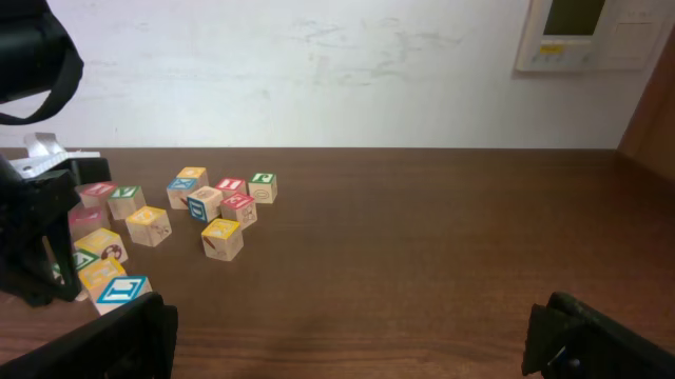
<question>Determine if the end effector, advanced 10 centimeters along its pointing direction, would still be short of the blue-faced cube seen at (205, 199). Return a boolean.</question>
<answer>true</answer>
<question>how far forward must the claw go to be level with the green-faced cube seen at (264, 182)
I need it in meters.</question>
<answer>0.337 meters.</answer>
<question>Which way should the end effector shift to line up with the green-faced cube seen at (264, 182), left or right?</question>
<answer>Pretty sure it's left.</answer>
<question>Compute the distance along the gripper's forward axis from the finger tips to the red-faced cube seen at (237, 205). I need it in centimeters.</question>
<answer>It's 27.9 centimeters.</answer>
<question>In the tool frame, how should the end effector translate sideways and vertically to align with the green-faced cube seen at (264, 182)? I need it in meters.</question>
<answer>Go 0.094 meters left and 0.107 meters down.</answer>
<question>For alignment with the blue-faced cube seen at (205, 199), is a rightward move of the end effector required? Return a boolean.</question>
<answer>false</answer>
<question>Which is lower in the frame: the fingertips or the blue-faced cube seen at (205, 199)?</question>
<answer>In the frame, the fingertips appear lower than the blue-faced cube seen at (205, 199).</answer>
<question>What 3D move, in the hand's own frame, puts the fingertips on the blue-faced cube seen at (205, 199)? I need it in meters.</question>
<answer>Move 0.156 meters left, 0.109 meters down and 0.291 meters forward.</answer>
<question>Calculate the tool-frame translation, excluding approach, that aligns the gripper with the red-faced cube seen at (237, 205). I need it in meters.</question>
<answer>Aligning the claw with the red-faced cube seen at (237, 205) in the end effector's frame takes 0.114 meters left and 0.111 meters down.</answer>
